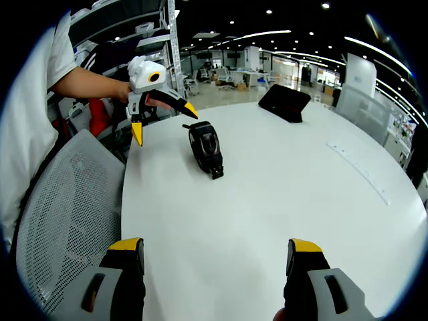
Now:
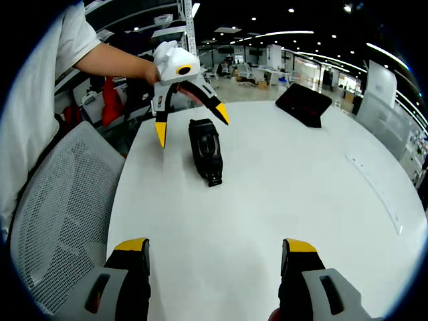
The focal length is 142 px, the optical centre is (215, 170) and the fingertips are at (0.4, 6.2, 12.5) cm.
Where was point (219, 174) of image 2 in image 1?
[220, 168]
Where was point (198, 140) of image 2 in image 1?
[201, 138]
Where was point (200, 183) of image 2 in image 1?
[204, 177]
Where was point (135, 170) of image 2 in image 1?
[138, 172]
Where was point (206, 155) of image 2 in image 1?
[209, 152]
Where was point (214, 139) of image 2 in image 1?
[214, 138]
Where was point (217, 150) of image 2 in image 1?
[217, 147]
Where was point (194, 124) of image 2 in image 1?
[194, 127]
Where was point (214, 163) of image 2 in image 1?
[215, 159]
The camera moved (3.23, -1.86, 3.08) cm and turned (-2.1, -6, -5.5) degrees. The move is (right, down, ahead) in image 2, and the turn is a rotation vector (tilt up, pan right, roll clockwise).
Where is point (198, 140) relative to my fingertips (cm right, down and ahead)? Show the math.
In image 1: (201, 138)
Lens distortion: small
Without the rotation = (201, 138) rotated by (2.1, 6, 5.5) degrees = (219, 132)
Disparity in x = 219 − 198 = 21 px
Pixels from centre = 219 − 215 = 4 px
Depth = (focal length × move right − pixels from centre × move ahead) / disparity = (142 × 3.23 − 4 × 3.08) / 21 = (458.66 − 12.32) / 21 = 446.34 / 21 = 21.3 cm
Right of the camera ≈ -2.7 cm
Down from the camera ≈ -4.6 cm
Offset = (right, down, depth) − fingertips = (-2.7, -4.6, 21.3) − (0.4, 6.2, 12.5) = (-3.1, -10.8, 8.8) cm
Between the fingers? no
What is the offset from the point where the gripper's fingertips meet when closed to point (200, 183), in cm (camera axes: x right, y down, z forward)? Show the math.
In image 1: (204, 177)
Lens distortion: small
Without the rotation = (204, 177) rotated by (2.1, 6, 5.5) degrees = (219, 171)
Disparity in x = 219 − 200 = 19 px
Pixels from centre = 219 − 215 = 4 px
Depth = (focal length × move right − pixels from centre × move ahead) / disparity = (142 × 3.23 − 4 × 3.08) / 19 = (458.66 − 12.32) / 19 = 446.34 / 19 = 23.5 cm
Right of the camera = (x − centre x) × depth / focal length = (200 − 215) × 23.5 / 142 = -2.5 cm
Down from the camera = (y − centre y) × depth / focal length = (183 − 170) × 23.5 / 142 = 2.2 cm
Offset = (right, down, depth) − fingertips = (-2.5, 2.2, 23.5) − (0.4, 6.2, 12.5) = (-2.9, -4.0, 11.0) cm
Between the fingers? no
